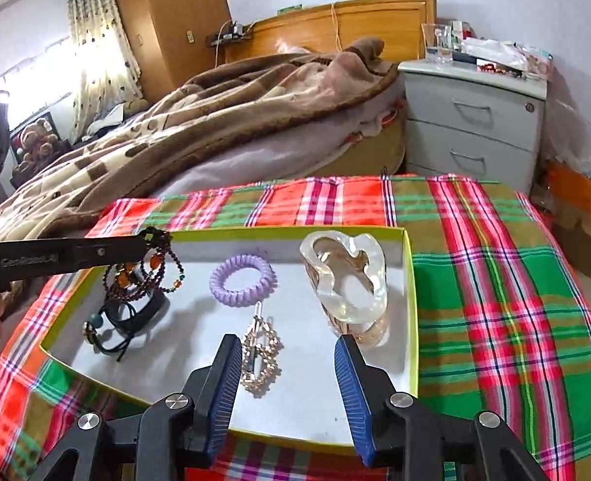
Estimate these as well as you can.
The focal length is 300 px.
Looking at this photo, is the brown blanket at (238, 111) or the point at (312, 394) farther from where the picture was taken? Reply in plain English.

Between the brown blanket at (238, 111) and the point at (312, 394), the object deeper in the scene is the brown blanket at (238, 111).

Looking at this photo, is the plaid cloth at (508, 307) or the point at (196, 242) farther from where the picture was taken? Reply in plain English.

Between the plaid cloth at (508, 307) and the point at (196, 242), the object deeper in the scene is the point at (196, 242).

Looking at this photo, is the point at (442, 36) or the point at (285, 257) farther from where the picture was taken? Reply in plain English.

Between the point at (442, 36) and the point at (285, 257), the object deeper in the scene is the point at (442, 36).

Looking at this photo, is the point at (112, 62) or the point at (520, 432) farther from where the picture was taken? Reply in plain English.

Between the point at (112, 62) and the point at (520, 432), the object deeper in the scene is the point at (112, 62).

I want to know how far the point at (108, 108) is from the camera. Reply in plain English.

Looking through the camera, the point at (108, 108) is about 197.4 centimeters away.

